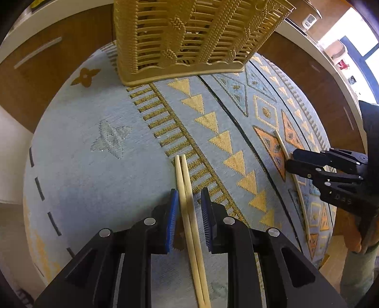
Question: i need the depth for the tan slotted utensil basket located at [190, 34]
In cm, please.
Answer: About 10.3 cm.

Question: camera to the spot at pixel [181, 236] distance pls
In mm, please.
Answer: Around 118 mm.

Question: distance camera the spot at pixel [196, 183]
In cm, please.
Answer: 13.5 cm from the camera.

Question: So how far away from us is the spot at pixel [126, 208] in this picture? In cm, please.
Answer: Depth: 11.3 cm.

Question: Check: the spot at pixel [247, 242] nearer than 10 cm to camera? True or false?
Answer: True.

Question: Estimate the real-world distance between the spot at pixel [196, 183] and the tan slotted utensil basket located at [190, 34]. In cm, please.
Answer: Roughly 14.1 cm.

